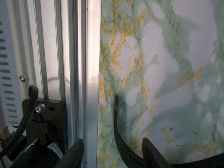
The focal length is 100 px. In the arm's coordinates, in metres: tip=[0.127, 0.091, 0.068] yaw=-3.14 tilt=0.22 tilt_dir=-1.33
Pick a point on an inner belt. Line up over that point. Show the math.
Inner belt: at (115, 123)
Spot straight below the gripper: (111, 113)
Error right in the picture ≈ 0.006 m
Error up in the picture ≈ -0.013 m
Picture right, in the arm's axes = (cos(yaw), sin(yaw)) = (cos(-3.14), sin(-3.14)) = (-1.000, -0.002)
Picture up, in the arm's axes = (-sin(yaw), cos(yaw)) = (0.002, -1.000)
Move = error right × picture right + error up × picture up = 0.006 × (-1.000, -0.002) + (-0.013) × (0.002, -1.000) = (-0.006, 0.013) m
Goal = tip + move = (0.127, 0.091) + (-0.006, 0.013) = (0.121, 0.104) m
Length of the move = √((-0.006)² + 0.013²) = 0.014 m
Already lined up (within 0.02 m)? 0.014 < 0.02, so yes
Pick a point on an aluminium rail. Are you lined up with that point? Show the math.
Aluminium rail: at (70, 61)
Spot straight below the gripper: (111, 113)
Error right in the picture ≈ -0.060 m
Error up in the picture ≈ 0.070 m
Picture right, in the arm's axes = (cos(yaw), sin(yaw)) = (cos(-3.14), sin(-3.14)) = (-1.000, -0.002)
Picture up, in the arm's axes = (-sin(yaw), cos(yaw)) = (0.002, -1.000)
Move = error right × picture right + error up × picture up = -0.060 × (-1.000, -0.002) + 0.070 × (0.002, -1.000) = (0.060, -0.070) m
Goal = tip + move = (0.127, 0.091) + (0.060, -0.070) = (0.187, 0.021) m
Length of the move = √(0.060² + (-0.070)²) = 0.092 m
Lined up (within 0.02 m)? 0.092 ≥ 0.02, so no
